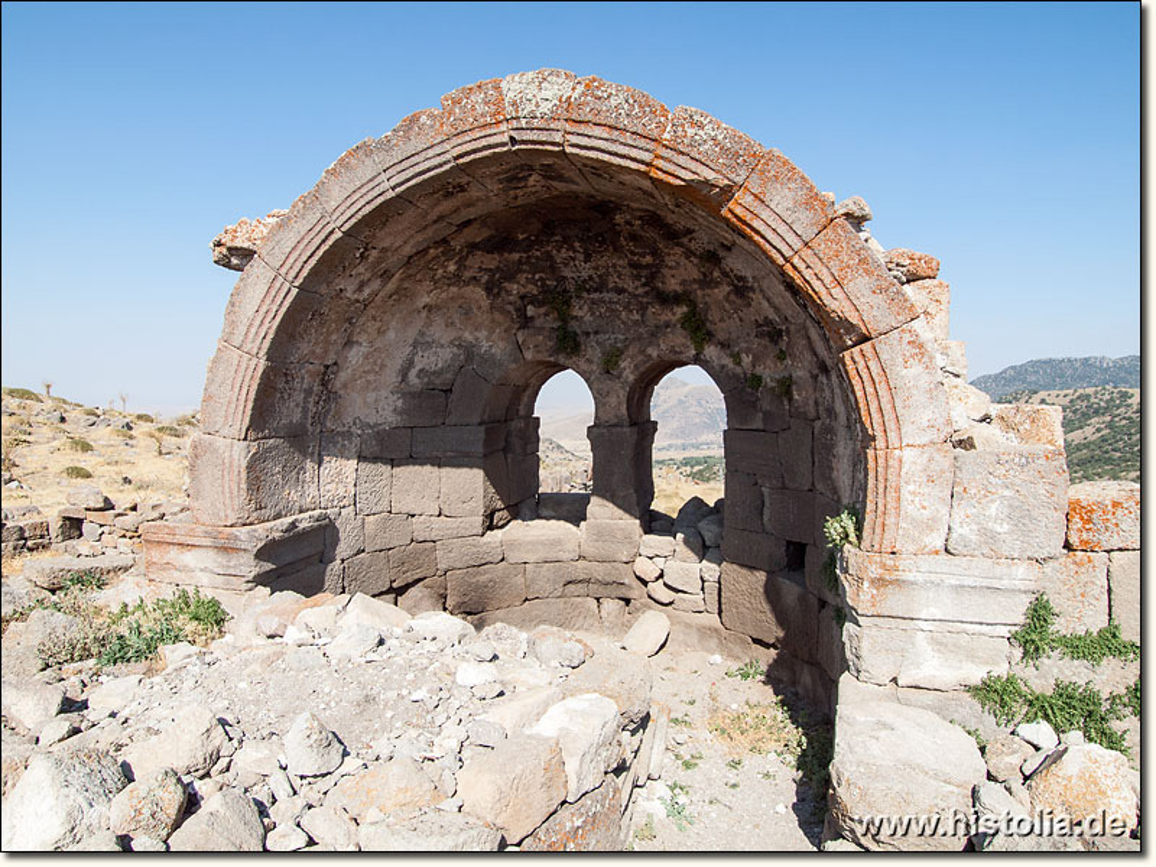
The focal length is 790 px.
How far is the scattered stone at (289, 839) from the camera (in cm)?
350.2
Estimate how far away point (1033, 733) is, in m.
4.449
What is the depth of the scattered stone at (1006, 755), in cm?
432.4
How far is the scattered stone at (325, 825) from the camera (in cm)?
355.7
